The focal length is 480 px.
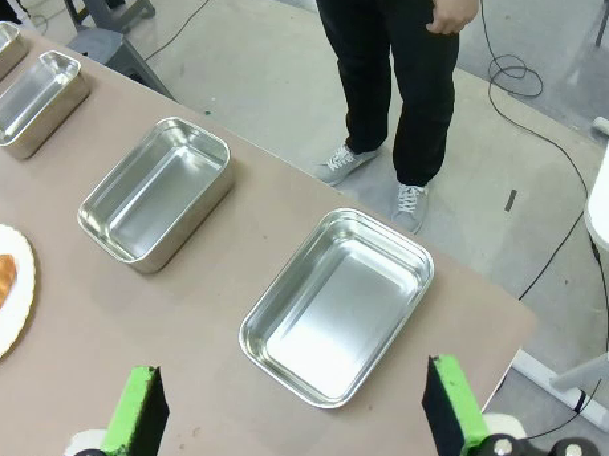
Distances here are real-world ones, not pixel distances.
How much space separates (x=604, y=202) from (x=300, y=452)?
0.463 meters

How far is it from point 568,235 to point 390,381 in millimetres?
1255

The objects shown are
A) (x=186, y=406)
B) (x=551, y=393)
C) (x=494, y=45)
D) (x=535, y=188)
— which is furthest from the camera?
(x=494, y=45)

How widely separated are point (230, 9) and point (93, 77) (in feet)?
5.445

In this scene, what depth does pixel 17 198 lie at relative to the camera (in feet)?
2.097

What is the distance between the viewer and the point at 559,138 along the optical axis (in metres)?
1.595

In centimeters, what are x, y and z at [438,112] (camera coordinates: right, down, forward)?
(34.8, -29.9, 118.2)

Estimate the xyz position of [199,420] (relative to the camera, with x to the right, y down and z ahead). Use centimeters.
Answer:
(-10.8, 20.3, 46.7)

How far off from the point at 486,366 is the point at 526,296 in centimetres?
104.2

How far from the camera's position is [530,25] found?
1873 millimetres

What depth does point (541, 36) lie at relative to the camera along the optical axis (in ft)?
6.024

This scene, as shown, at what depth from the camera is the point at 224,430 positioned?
1.509 ft

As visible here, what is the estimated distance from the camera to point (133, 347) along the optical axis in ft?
1.680

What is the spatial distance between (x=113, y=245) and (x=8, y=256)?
0.560 feet

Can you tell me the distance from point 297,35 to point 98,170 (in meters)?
1.611

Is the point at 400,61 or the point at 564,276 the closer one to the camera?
the point at 400,61

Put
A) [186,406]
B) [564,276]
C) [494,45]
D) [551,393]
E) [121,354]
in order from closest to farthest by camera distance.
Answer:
1. [186,406]
2. [121,354]
3. [551,393]
4. [564,276]
5. [494,45]

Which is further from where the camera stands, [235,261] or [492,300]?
[235,261]

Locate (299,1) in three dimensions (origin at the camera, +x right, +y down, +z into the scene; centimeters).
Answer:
(-1.2, -108.6, 212.8)

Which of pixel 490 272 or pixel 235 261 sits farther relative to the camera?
pixel 490 272

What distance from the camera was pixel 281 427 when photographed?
45.5cm

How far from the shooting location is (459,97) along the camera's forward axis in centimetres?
173.6

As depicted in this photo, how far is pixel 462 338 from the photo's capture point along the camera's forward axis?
474 millimetres
